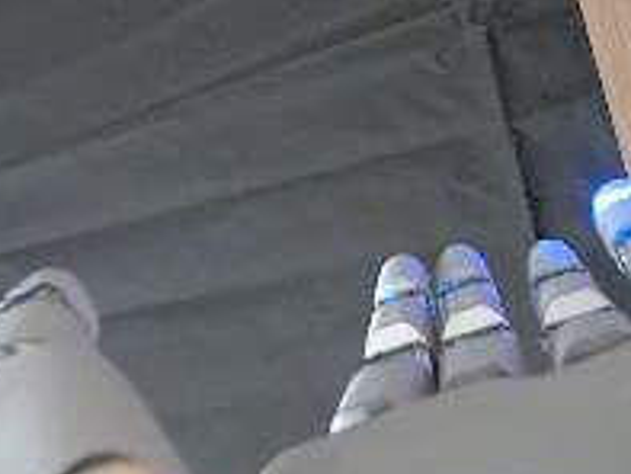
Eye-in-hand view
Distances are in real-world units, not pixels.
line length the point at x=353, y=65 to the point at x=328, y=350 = 24.2 centimetres
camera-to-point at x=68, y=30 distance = 75.0 centimetres
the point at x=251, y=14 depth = 68.3 centimetres
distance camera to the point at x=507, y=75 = 60.2 centimetres
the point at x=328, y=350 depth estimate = 65.8 centimetres
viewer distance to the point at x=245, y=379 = 68.2 centimetres
